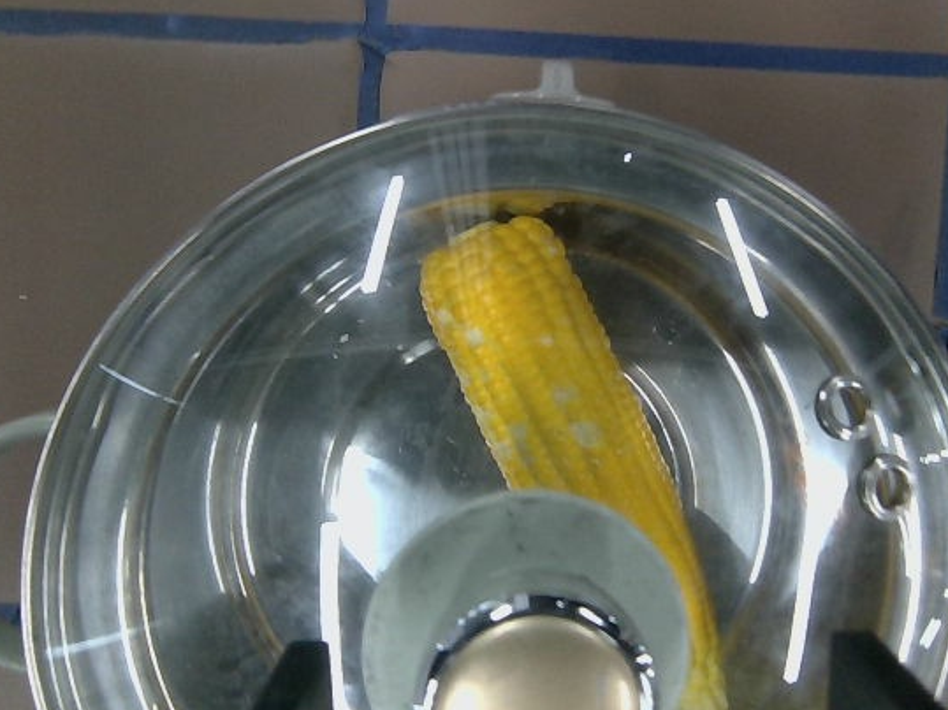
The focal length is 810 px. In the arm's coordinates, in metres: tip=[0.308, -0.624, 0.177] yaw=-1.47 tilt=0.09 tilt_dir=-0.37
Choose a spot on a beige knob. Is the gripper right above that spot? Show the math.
Beige knob: at (537, 700)
Going straight down, the gripper lands at: (577, 658)
Gap right in the image ≈ -0.009 m
Gap up in the image ≈ 0.000 m
Image right, in the arm's axes = (cos(yaw), sin(yaw)) = (cos(-1.47), sin(-1.47)) = (0.101, -0.995)
Image up, in the arm's axes = (-sin(yaw), cos(yaw)) = (0.995, 0.101)
Move = gap right * image right + gap up * image up = -0.009 * (0.101, -0.995) + 0.000 * (0.995, 0.101) = (-0.001, 0.009) m
New position = tip + move = (0.308, -0.624) + (-0.001, 0.009) = (0.307, -0.615) m
Distance to move = sqrt((-0.001)^2 + 0.009^2) = 0.009 m
Lined up (within 0.02 m)? 0.009 < 0.02, so yes
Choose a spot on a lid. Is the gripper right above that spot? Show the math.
Lid: at (268, 424)
Going straight down, the gripper lands at: (577, 658)
Gap right in the image ≈ -0.090 m
Gap up in the image ≈ 0.036 m
Image right, in the arm's axes = (cos(yaw), sin(yaw)) = (cos(-1.47), sin(-1.47)) = (0.101, -0.995)
Image up, in the arm's axes = (-sin(yaw), cos(yaw)) = (0.995, 0.101)
Move = gap right * image right + gap up * image up = -0.090 * (0.101, -0.995) + 0.036 * (0.995, 0.101) = (0.027, 0.093) m
New position = tip + move = (0.308, -0.624) + (0.027, 0.093) = (0.335, -0.531) m
Distance to move = sqrt(0.027^2 + 0.093^2) = 0.097 m
Lined up (within 0.02 m)? 0.097 >= 0.02, so no
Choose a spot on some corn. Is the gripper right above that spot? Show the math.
Corn: at (521, 336)
Going straight down, the gripper lands at: (577, 658)
Gap right in the image ≈ -0.008 m
Gap up in the image ≈ 0.064 m
Image right, in the arm's axes = (cos(yaw), sin(yaw)) = (cos(-1.47), sin(-1.47)) = (0.101, -0.995)
Image up, in the arm's axes = (-sin(yaw), cos(yaw)) = (0.995, 0.101)
Move = gap right * image right + gap up * image up = -0.008 * (0.101, -0.995) + 0.064 * (0.995, 0.101) = (0.063, 0.014) m
New position = tip + move = (0.308, -0.624) + (0.063, 0.014) = (0.371, -0.610) m
Distance to move = sqrt(0.063^2 + 0.014^2) = 0.065 m
Lined up (within 0.02 m)? 0.065 >= 0.02, so no
